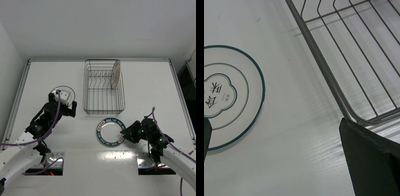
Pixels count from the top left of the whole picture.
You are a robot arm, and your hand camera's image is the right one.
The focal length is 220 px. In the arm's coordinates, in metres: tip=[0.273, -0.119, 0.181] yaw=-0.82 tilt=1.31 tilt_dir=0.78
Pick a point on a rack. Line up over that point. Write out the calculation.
Rack: pixel (319, 59)
Going straight down, the gripper lands at: (289, 162)
Error right in the image: about 0.054 m
Error up in the image: about 0.158 m
Image right, in the arm's axes = (cos(yaw), sin(yaw)) = (cos(-0.82), sin(-0.82)) = (0.682, -0.731)
Image up, in the arm's axes = (-sin(yaw), cos(yaw)) = (0.731, 0.682)
Move = error right * image right + error up * image up = 0.054 * (0.682, -0.731) + 0.158 * (0.731, 0.682) = (0.152, 0.068) m
Target = tip + move = (0.273, -0.119) + (0.152, 0.068) = (0.425, -0.051) m
Length of the move = sqrt(0.152^2 + 0.068^2) = 0.167 m
Already lined up (within 0.02 m)? 0.167 >= 0.02, so no
